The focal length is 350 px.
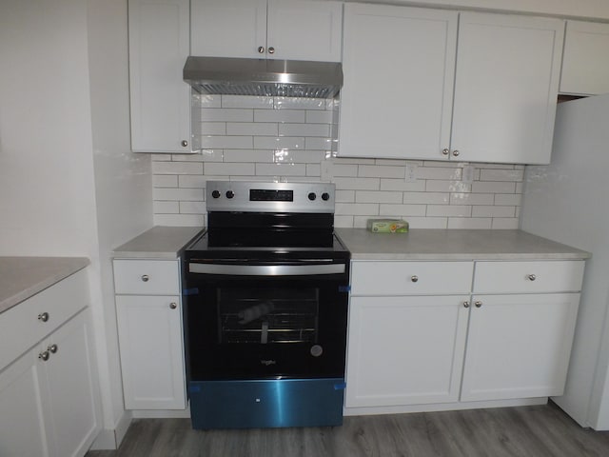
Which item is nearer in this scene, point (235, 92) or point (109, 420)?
point (109, 420)

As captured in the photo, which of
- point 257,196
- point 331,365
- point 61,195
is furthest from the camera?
point 257,196

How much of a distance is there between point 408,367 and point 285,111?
1562mm

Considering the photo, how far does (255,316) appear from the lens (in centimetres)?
165

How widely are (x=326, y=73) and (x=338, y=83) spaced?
0.24ft

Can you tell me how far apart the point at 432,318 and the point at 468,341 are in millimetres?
241

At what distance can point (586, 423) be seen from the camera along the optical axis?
1789 millimetres

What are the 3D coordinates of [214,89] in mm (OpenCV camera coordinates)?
(-481, -745, 1874)

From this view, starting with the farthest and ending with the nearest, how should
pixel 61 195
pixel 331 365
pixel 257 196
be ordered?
pixel 257 196
pixel 331 365
pixel 61 195

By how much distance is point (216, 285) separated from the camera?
159 cm

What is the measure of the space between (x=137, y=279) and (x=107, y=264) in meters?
0.14

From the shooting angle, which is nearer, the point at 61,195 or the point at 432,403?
the point at 61,195

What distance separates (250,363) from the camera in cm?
167

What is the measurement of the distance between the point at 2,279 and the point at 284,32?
5.12 feet

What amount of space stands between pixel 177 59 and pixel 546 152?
79.7 inches

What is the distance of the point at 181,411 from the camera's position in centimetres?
182

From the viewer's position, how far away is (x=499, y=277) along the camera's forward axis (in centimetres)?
174

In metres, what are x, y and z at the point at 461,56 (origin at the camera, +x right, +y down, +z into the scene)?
(0.81, -0.89, 1.81)

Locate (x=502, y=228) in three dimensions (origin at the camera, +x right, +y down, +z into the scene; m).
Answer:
(1.30, 0.00, 2.30)

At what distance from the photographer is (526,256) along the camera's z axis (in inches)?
68.1

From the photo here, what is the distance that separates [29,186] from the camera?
55.3 inches

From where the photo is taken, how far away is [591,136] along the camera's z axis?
5.75ft
